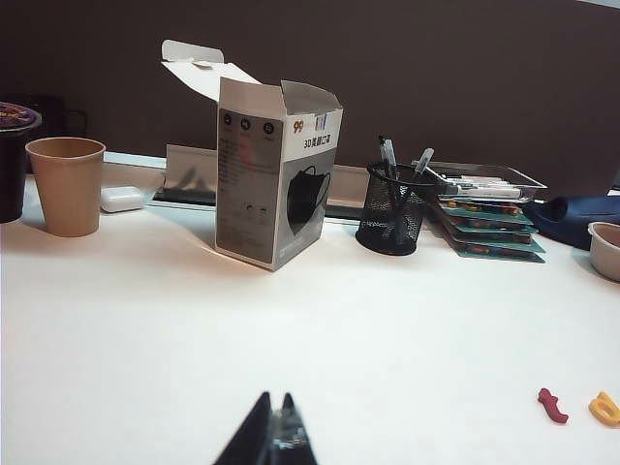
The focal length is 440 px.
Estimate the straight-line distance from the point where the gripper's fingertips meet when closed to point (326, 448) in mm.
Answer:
220

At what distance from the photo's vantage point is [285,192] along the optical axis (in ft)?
1.48

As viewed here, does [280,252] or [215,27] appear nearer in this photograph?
[280,252]

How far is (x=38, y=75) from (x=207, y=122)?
0.25 meters

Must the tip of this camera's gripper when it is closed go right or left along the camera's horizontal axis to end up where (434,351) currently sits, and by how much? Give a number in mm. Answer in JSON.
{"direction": "right", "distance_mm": 114}

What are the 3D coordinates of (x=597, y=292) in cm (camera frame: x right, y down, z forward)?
(34.8, 7.3, 55.2)

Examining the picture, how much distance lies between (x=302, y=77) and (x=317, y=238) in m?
0.27

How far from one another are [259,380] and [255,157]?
0.21 meters

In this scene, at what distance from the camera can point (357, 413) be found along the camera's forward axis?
0.32m

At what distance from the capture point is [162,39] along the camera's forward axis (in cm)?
63.7

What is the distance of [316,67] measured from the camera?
0.67 m

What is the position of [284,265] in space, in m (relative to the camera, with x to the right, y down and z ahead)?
(-0.038, 0.037, 0.497)

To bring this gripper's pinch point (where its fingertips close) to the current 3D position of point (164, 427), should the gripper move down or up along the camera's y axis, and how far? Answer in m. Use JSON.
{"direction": "down", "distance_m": 0.087}

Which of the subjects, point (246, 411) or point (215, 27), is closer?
point (246, 411)

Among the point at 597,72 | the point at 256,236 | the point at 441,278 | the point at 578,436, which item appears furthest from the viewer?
the point at 597,72

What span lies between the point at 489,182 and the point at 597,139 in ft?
0.81

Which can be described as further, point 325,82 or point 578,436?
point 325,82

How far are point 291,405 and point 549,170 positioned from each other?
0.67 metres

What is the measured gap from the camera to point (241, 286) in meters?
0.45

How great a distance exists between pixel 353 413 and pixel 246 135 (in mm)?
270

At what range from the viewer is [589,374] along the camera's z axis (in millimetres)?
400

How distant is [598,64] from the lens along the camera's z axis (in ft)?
2.30

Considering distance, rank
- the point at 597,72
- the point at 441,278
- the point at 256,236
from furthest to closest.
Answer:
the point at 597,72 > the point at 441,278 > the point at 256,236

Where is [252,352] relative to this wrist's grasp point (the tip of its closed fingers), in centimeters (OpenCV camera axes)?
(-4.5, 5.9, 26.6)

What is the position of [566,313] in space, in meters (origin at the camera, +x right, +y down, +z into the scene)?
(0.276, 0.089, 0.492)

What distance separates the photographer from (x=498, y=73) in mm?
691

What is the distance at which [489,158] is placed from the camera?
0.76 metres
